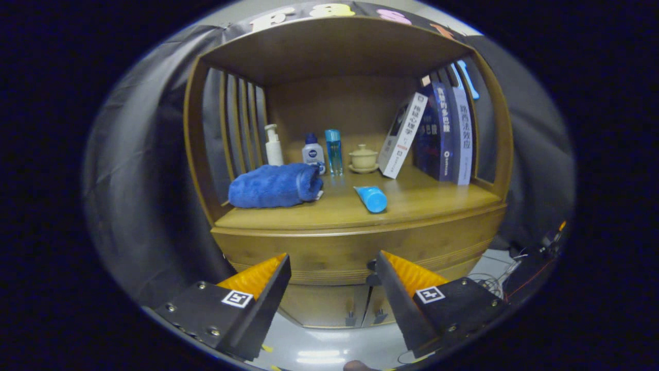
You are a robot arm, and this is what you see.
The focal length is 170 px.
How far away does the drawer at pixel (x=356, y=252) sit from the point where this was shot? Report lengths in cm. Tell me briefly.

It's roughly 22.4cm from the lens.

the table at pixel (x=437, y=198) further than 60cm from cam

No

What's the spatial distance between the drawer at pixel (x=356, y=252) and the spot at (x=313, y=285)? Report lengths in cm. Tell me briefly.

Roughly 11.8cm in a straight line.

Does the camera see the spot at (x=435, y=288) at a greater distance than the spot at (x=369, y=122)?

No

How far from the camera would you say the spot at (x=431, y=97) is? Report lengths in cm. Tell me briefly.

That's 27.9cm.

Say the depth of the spot at (x=259, y=203). Report lengths in cm. Tell me briefly.

It's about 27.4cm away.

Give me the depth of the spot at (x=344, y=183). Report lengths in cm. Tell me briefly.

Approximately 39.2cm.

Using depth, how far is the table at pixel (x=437, y=198) from the spot at (x=220, y=168)? Report lengths in cm. Tell me briefly.

Just about 71.7cm.

